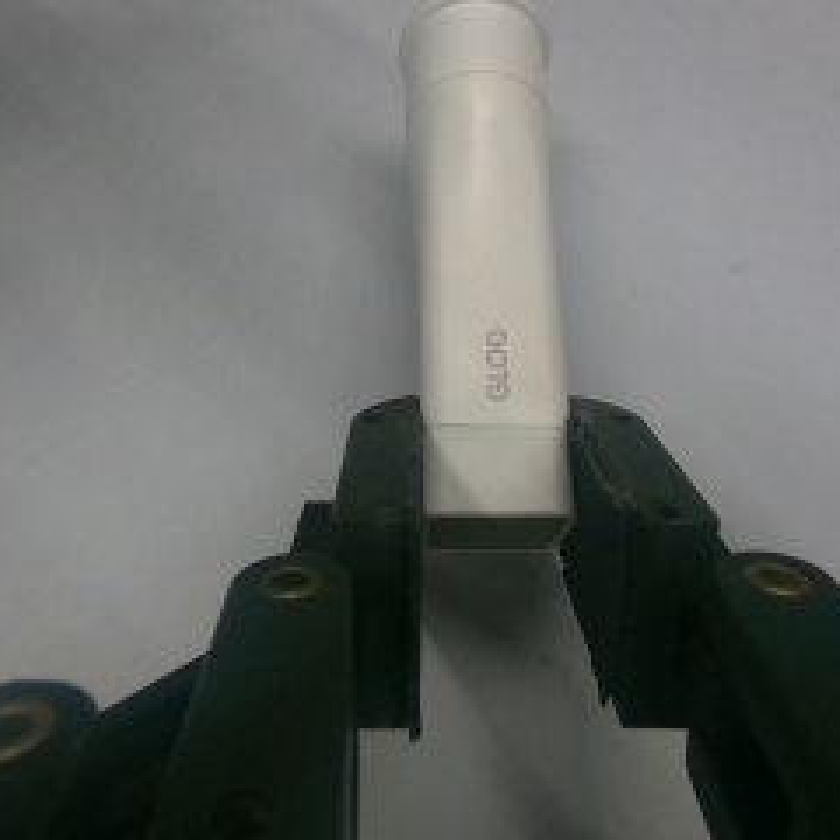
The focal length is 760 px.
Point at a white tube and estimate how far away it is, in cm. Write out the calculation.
Position in the image: (474, 47)
Edges: (421, 278), (554, 271)
Size in pixels = √((554 − 421)² + (278 − 271)²) = 133 px
Actual size ≈ 1.6 cm
Depth = focal length × actual size / size in pixels = 760 × 1.6 / 133 = 9.1 cm
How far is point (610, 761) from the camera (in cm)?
9.8
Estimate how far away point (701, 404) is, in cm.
12.1
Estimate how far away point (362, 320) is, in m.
0.131
